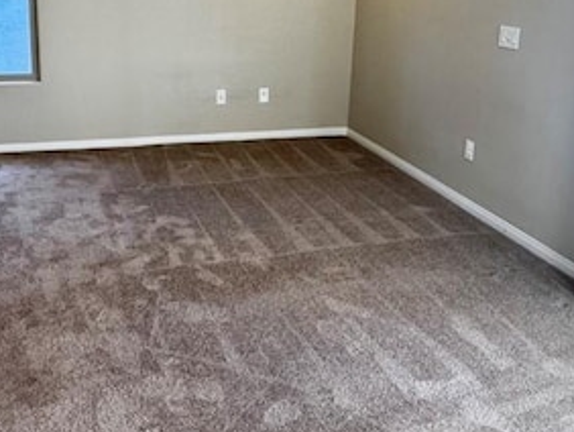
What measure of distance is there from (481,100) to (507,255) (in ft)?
3.28

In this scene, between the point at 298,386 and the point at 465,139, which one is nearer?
the point at 298,386

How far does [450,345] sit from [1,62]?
12.9 feet

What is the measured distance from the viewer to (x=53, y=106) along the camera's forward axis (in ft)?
16.6

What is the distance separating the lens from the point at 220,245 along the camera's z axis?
12.3 ft

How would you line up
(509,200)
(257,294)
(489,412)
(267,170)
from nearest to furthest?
(489,412), (257,294), (509,200), (267,170)

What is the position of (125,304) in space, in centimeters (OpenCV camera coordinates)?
(-75, 39, 312)

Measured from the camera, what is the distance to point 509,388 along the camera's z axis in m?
2.67

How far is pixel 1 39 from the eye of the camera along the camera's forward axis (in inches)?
191

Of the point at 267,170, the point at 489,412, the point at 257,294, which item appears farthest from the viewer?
the point at 267,170

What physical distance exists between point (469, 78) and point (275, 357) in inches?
92.3

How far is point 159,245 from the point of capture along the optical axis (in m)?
3.71

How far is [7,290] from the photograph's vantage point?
3203 mm

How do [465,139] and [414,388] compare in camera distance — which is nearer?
[414,388]

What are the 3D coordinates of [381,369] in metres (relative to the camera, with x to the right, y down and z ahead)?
(0.38, 0.60, 2.76)

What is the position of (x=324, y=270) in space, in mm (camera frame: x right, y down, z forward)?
(198, 266, 3535)

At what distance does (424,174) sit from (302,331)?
7.18ft

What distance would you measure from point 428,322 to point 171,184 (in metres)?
2.22

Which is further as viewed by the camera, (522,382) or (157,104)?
(157,104)

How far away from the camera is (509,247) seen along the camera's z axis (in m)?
3.85

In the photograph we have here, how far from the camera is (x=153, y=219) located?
159 inches

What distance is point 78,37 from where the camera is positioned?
4.90m

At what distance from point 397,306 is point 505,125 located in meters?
1.43
